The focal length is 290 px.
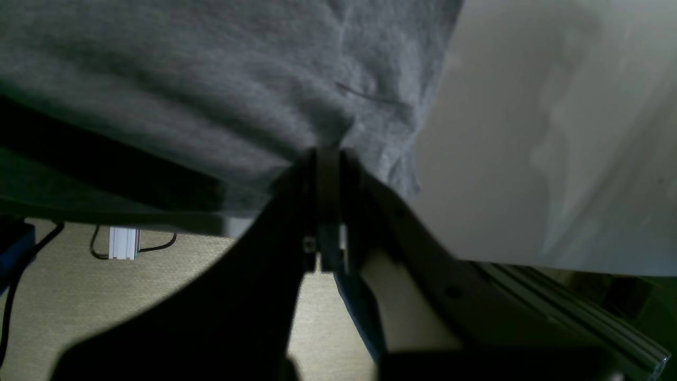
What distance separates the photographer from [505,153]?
24.2 centimetres

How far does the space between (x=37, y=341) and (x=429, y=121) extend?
1.314m

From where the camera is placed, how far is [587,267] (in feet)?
1.141

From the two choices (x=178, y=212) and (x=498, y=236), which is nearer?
(x=178, y=212)

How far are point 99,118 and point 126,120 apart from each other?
10mm

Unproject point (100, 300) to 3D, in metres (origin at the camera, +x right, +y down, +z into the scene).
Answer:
(-0.753, 0.345, 0.906)

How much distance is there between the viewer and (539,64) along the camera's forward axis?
0.221 m

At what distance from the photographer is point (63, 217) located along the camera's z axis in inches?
5.16

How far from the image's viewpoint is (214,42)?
12.8 cm

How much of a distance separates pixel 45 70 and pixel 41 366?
131.3cm

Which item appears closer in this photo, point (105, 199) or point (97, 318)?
point (105, 199)

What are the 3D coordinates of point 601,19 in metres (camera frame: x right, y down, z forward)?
(0.209, -0.137, 0.227)

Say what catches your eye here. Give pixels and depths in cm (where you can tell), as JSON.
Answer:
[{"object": "shirt", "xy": [212, 79], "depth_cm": 12.8}, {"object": "cable", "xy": [143, 250]}]

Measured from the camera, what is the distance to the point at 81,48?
11.4 cm

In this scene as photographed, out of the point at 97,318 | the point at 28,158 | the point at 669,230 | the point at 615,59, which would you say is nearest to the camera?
the point at 28,158

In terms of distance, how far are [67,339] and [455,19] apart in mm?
1326

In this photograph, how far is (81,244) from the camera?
0.837 metres

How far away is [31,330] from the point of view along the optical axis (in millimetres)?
866
